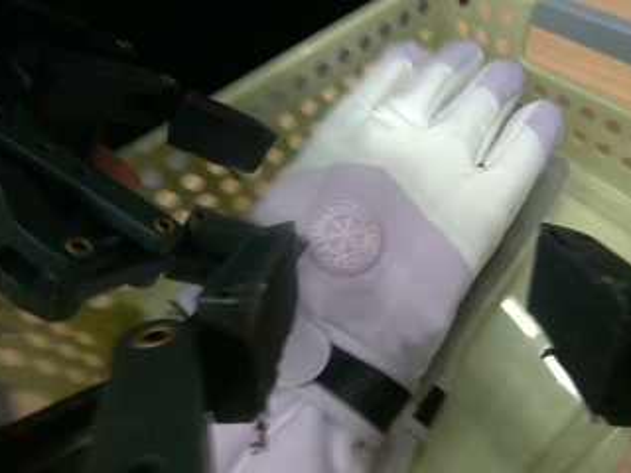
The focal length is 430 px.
- How wide must the gripper open to fit around the round embossed badge in meters? Tell me briefly.
- The true width of the round embossed badge is 0.028 m.
- Report the point-to-point distance between the glove at 403,188 and the round embossed badge at 346,227. (in meters) Tell me briefly.
- distance from the glove at 403,188 to the round embossed badge at 346,227 is roughly 0.029 m
